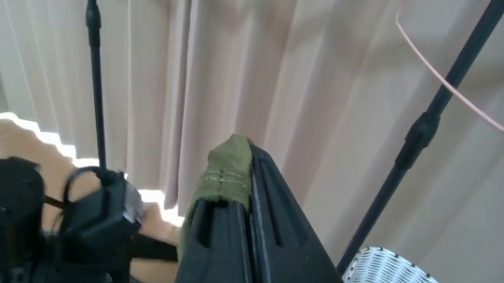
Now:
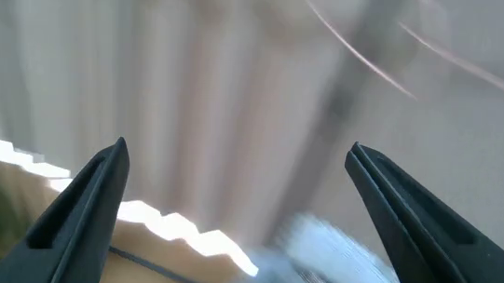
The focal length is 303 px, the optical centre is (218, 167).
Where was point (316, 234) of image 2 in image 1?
[382, 262]
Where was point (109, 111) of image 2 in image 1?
[178, 126]
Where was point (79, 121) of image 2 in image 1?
[150, 134]
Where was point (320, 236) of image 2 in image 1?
[386, 265]
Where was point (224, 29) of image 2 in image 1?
[294, 52]
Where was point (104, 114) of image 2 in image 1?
[173, 129]
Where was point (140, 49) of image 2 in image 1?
[212, 70]
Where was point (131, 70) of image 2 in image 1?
[202, 89]
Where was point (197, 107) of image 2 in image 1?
[262, 126]
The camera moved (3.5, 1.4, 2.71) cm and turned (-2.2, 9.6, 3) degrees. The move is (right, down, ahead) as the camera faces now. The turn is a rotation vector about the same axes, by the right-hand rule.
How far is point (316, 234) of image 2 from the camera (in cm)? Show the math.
In image 1: (382, 262)
Lens distortion: small
With the camera's turn undone = (382, 262) rotated by (2.2, -9.6, -3) degrees = (324, 236)
Parallax in x = 324 - 316 = 8 px, too small to triangulate
Estimated depth ≈ 77.4 cm
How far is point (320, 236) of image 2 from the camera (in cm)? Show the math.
In image 1: (386, 265)
Lens distortion: small
With the camera's turn undone = (386, 265) rotated by (2.2, -9.6, -3) degrees = (327, 239)
Parallax in x = 327 - 320 = 7 px, too small to triangulate
Estimated depth ≈ 76.6 cm
